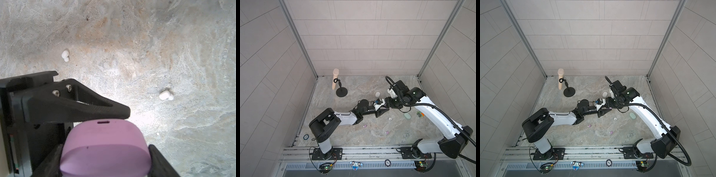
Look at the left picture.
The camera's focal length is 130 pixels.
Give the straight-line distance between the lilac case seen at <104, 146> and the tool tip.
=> 0.9 inches.
